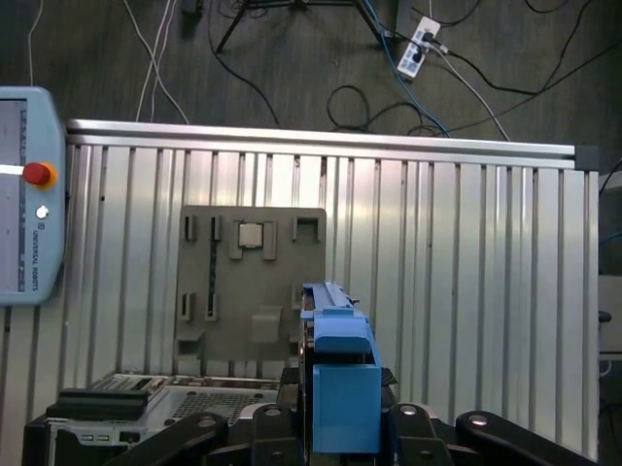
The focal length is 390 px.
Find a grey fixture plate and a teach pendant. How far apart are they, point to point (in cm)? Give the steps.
Grey fixture plate: pixel (253, 291), depth ≈ 54.3 cm
Teach pendant: pixel (24, 194), depth ≈ 51.4 cm
Difference in the image plane ≈ 33.3 cm
Depth difference = 54.3 - 51.4 = 2.9 cm
Distance = sqrt(difference in the image plane^2 + depth difference^2) = sqrt(33.3^2 + 2.9^2) = 33.4 cm
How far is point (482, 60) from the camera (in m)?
1.453
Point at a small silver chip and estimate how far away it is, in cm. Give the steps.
Location: (253, 234)
Edges: (250, 223), (250, 248)
Size in pixels = 248 - 223 = 25 px
Real size ≈ 3.4 cm
Distance = focal length * real size / size in pixels = 390 * 3.4 / 25 = 53.0 cm
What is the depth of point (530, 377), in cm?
56.1
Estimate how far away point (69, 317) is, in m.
0.543
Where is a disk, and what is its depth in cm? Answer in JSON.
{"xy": [339, 386], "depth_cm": 11.8}
